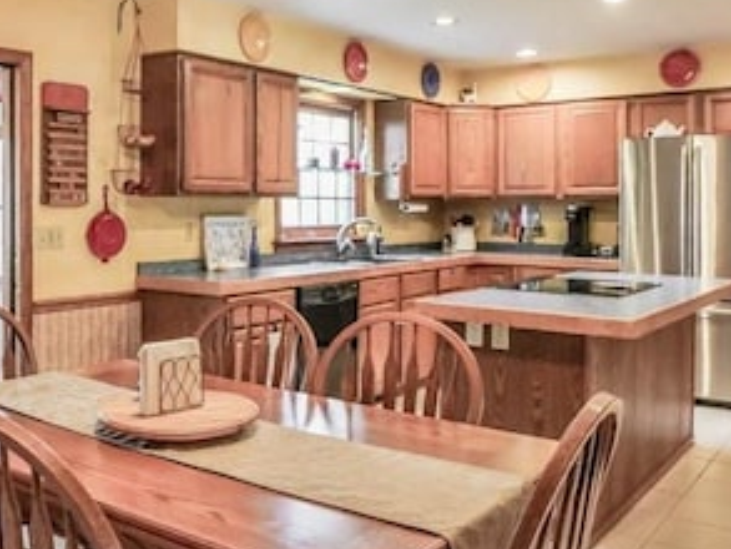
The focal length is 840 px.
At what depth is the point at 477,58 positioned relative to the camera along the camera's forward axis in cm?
638

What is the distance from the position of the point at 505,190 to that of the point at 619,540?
3669mm

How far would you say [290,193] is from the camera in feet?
16.1

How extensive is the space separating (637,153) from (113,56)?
347 centimetres

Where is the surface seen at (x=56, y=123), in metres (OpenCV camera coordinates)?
(-1.47, -0.72, 3.83)

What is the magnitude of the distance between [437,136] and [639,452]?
3.30 meters

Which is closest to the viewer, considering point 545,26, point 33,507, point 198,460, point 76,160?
point 33,507

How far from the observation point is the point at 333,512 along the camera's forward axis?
148 centimetres

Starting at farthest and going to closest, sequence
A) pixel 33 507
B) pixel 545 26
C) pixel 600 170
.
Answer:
pixel 600 170
pixel 545 26
pixel 33 507

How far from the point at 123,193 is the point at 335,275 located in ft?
4.18

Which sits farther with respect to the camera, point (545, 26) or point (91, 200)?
point (545, 26)

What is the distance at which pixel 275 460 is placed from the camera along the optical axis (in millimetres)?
1734

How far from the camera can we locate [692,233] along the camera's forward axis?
18.6 ft

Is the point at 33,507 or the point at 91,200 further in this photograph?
the point at 91,200

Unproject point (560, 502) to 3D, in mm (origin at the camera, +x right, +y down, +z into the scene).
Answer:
(273, 328, 1270)

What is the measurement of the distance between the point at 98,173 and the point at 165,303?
739 mm

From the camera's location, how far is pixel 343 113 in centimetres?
617

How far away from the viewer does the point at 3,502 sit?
3.98 feet

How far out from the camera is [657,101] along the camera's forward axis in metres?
6.13

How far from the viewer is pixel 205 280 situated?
415 cm

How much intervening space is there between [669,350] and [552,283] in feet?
2.13

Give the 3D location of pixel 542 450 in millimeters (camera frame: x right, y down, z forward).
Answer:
(376, 383, 1918)

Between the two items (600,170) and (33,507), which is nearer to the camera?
(33,507)
